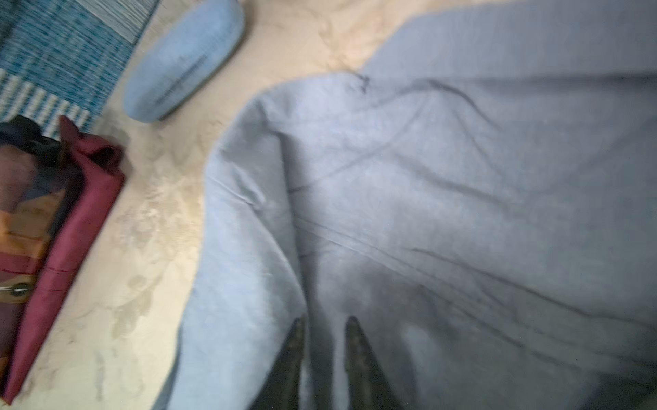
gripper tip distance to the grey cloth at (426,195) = 72 mm
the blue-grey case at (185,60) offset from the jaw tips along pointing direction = 179 mm
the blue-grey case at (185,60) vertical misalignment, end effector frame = 102 mm up
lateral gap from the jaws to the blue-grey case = 123 mm to the left
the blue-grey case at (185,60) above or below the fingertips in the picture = above
